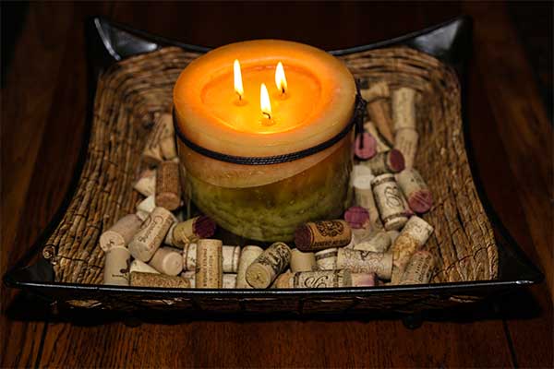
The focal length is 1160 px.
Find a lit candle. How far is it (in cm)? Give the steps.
Position in the image: (266, 136)
Endpoints: (257, 41), (275, 239)
Apparent size = √((275 - 257)² + (239 - 41)²) = 199 px
Real size ≈ 15.9 cm
Depth = focal length · real size / apparent size = 1160 · 15.9 / 199 = 92.7 cm
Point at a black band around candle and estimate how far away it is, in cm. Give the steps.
Position in the image: (283, 157)
Endpoints: (189, 148), (361, 125)
Apparent size = √((361 - 189)² + (148 - 125)²) = 174 px
Real size ≈ 13.5 cm
Depth = focal length · real size / apparent size = 1160 · 13.5 / 174 = 90.0 cm
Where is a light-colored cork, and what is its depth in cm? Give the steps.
Position in the image: (321, 279)
Endpoints: (292, 279), (351, 278)
Apparent size = √((351 - 292)² + (279 - 278)²) = 59 px
Real size ≈ 4.7 cm
Depth = focal length · real size / apparent size = 1160 · 4.7 / 59 = 92.4 cm
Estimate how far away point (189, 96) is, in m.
0.926
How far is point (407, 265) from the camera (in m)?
0.959
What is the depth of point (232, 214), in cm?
94.7
